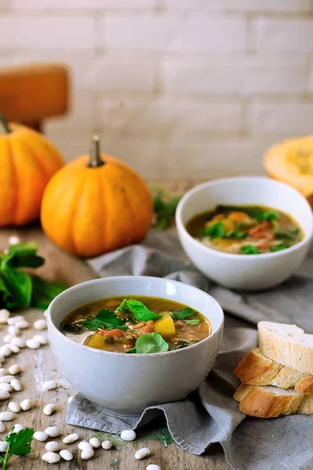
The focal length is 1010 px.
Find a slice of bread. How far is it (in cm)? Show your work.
Position in the image: (268, 400)
Edge pixels: (235, 399), (307, 406)
Size in the image = √((307 - 235)² + (406 - 399)²) = 72 px
Real size ≈ 5.9 cm
Distance from the camera = focal length × real size / size in the image = 1010 × 5.9 / 72 = 82.8 cm
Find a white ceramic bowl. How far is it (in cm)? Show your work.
Position in the image: (134, 370)
Edge pixels: (52, 348), (217, 349)
Size in the image = √((217 - 52)² + (349 - 348)²) = 165 px
Real size ≈ 13.0 cm
Distance from the camera = focal length × real size / size in the image = 1010 × 13.0 / 165 = 79.6 cm
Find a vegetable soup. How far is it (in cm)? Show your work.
Position in the image: (135, 324)
Edge pixels: (62, 324), (209, 326)
Size in the image = √((209 - 62)² + (326 - 324)²) = 147 px
Real size ≈ 12.2 cm
Distance from the camera = focal length × real size / size in the image = 1010 × 12.2 / 147 = 83.8 cm
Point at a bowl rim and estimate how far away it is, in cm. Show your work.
Position in the image: (131, 353)
Edge pixels: (47, 314), (224, 319)
Size in the image = √((224 - 47)² + (319 - 314)²) = 177 px
Real size ≈ 14.2 cm
Distance from the camera = focal length × real size / size in the image = 1010 × 14.2 / 177 = 81.0 cm
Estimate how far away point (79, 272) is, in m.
1.09
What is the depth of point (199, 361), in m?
0.79
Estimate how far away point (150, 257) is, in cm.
106.7
